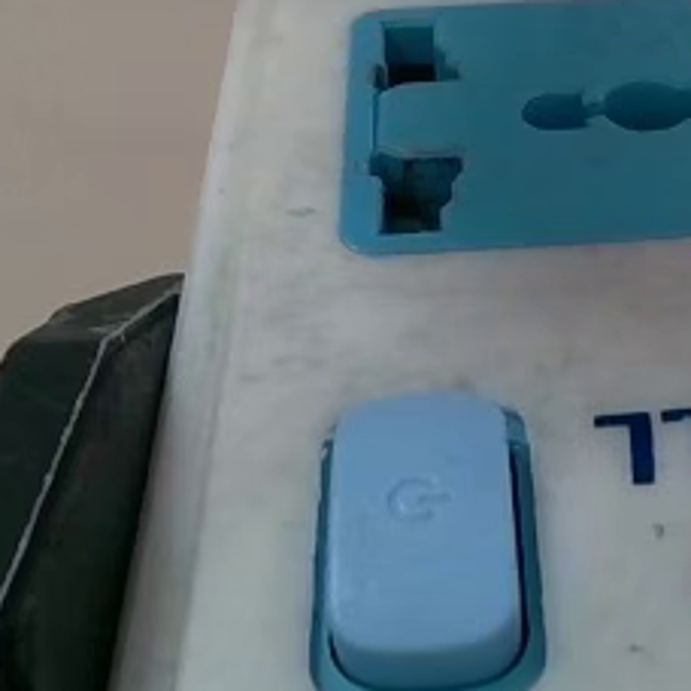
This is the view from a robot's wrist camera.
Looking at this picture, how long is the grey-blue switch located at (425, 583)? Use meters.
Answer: 0.017 m
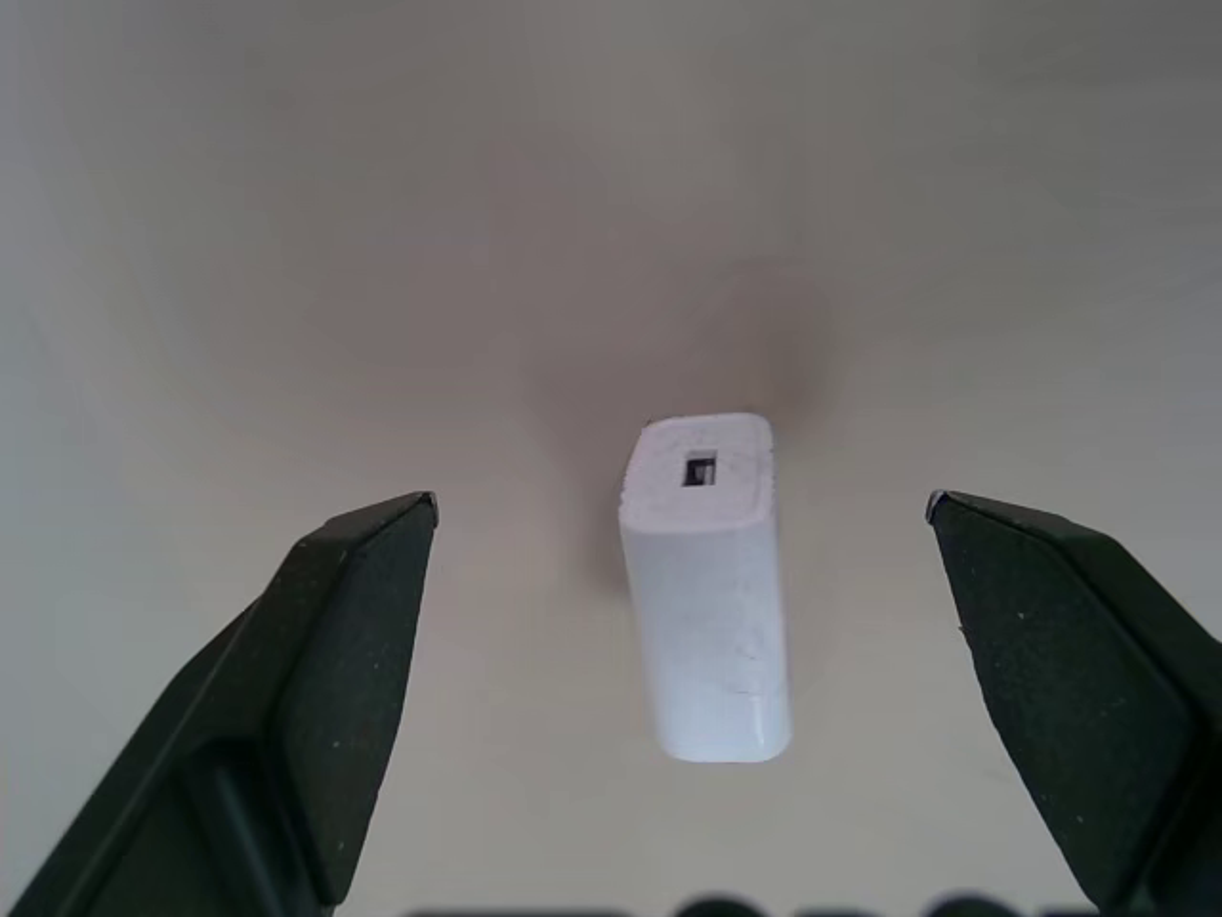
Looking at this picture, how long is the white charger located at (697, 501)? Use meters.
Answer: 0.054 m
